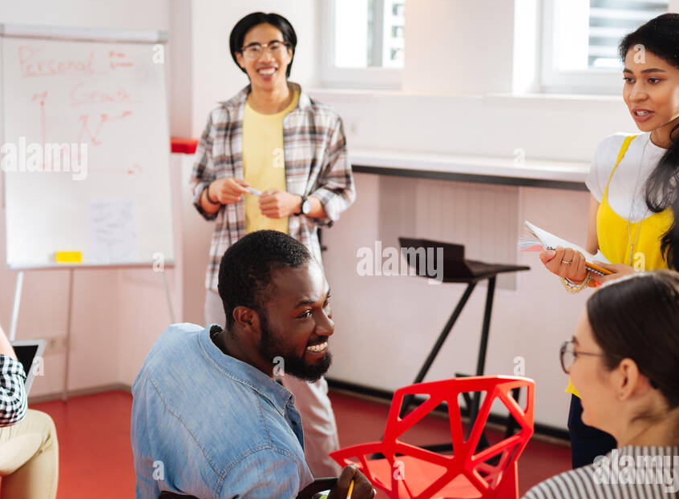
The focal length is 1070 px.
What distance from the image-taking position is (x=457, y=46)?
4.75 m

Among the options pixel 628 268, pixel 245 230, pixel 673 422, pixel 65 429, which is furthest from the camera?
pixel 65 429

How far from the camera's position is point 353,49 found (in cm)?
552

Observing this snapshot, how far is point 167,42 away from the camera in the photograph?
4682 mm

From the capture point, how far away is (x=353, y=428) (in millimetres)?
4524

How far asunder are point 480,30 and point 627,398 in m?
3.63

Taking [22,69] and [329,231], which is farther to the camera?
[329,231]

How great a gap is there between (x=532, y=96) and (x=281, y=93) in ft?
3.95

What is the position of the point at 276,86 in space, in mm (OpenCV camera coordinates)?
(-215, -555, 3709)

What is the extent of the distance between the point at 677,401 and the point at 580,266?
38.4 inches

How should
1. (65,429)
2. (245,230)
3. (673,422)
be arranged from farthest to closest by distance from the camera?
1. (65,429)
2. (245,230)
3. (673,422)

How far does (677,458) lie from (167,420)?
0.86 metres

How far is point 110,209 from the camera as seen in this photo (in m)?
4.48

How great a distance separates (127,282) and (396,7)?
1.88 m

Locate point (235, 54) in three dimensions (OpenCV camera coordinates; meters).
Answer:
(-0.36, -0.67, 3.75)

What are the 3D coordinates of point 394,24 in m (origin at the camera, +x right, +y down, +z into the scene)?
(0.27, -1.12, 5.36)

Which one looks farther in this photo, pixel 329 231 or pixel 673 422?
pixel 329 231

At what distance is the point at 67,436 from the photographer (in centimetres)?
443

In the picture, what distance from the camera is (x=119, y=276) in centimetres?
517

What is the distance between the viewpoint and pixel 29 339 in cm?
487

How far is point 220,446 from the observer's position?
1.64 m

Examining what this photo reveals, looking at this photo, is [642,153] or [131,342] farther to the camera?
[131,342]

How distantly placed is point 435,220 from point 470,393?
80cm
